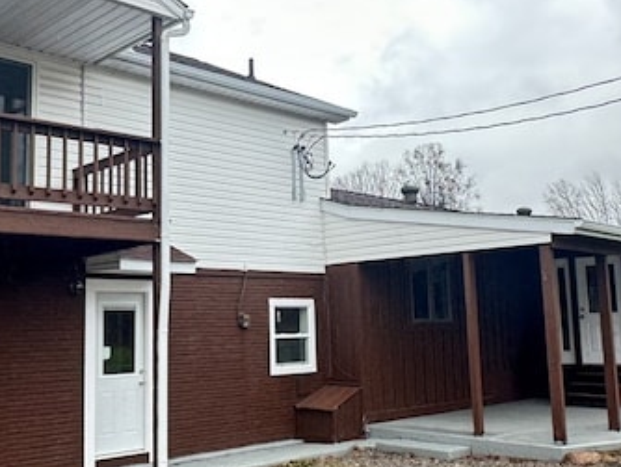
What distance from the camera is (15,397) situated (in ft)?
25.5

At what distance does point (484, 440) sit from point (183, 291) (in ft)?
14.2

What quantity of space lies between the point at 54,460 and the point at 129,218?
293 cm

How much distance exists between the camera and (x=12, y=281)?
7809 millimetres

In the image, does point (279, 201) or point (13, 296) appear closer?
point (13, 296)

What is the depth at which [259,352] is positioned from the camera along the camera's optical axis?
10.4 metres

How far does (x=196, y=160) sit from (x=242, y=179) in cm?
85

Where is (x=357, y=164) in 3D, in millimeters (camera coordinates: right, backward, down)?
(2473, -40107, -3687)

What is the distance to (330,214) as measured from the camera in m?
11.6

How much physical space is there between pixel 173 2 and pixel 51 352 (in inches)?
160

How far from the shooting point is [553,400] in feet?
30.7

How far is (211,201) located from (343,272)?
2404 millimetres

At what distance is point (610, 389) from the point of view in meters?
10.2

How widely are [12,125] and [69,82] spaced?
2.51 m

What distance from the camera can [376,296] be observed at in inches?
454

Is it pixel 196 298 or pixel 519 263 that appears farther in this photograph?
pixel 519 263

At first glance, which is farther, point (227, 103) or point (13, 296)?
point (227, 103)

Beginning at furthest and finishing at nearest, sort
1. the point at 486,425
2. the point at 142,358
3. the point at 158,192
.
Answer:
the point at 486,425, the point at 142,358, the point at 158,192

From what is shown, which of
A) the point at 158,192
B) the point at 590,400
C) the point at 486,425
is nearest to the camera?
the point at 158,192

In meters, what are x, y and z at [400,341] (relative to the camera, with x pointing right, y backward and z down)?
(1.40, -11.90, 1.70)

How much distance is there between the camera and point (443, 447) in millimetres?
9971

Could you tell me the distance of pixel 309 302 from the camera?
36.9ft

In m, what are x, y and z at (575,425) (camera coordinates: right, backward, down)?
(3.71, -10.87, 2.70)
